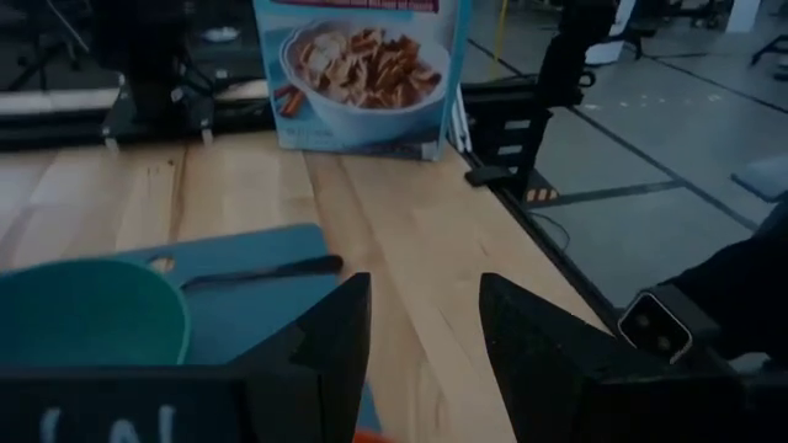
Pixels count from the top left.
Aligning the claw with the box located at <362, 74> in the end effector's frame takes 5 cm to the left and 6 cm up.
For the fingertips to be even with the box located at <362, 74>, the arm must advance 37 cm.
